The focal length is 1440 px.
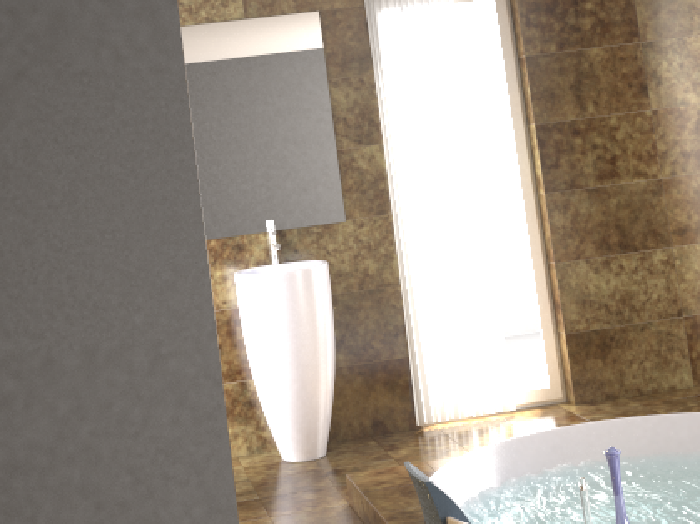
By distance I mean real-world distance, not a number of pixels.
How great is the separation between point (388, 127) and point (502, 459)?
1986 mm

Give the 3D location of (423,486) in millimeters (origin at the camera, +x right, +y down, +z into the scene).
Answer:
(242, 738, 5165)

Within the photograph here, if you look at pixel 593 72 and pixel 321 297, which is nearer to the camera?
pixel 321 297

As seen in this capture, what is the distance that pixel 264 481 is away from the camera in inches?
269

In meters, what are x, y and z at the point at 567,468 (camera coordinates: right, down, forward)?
(0.86, 0.79, 6.11)

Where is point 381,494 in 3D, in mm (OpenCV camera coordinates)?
(114, 872, 5875)

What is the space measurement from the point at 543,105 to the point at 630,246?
85 centimetres

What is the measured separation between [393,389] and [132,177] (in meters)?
4.24

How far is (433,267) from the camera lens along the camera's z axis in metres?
7.51

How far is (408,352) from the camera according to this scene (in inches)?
296

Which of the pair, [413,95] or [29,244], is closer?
[29,244]

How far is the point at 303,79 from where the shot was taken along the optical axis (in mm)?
7321

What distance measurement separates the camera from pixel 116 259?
344 cm

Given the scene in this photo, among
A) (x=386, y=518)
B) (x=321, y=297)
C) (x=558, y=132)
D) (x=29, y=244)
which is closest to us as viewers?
(x=29, y=244)

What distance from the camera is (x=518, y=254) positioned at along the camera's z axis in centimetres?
1028

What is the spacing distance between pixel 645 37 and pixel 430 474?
9.27 ft

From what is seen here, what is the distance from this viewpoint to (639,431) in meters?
6.27

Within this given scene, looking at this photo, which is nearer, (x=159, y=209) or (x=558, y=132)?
(x=159, y=209)

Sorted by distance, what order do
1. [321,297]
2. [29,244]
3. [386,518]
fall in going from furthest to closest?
[321,297] → [386,518] → [29,244]

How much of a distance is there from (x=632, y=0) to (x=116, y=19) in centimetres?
477

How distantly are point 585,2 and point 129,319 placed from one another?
472 centimetres

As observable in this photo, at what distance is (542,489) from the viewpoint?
19.1 ft

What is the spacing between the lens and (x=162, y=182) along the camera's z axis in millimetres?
3442
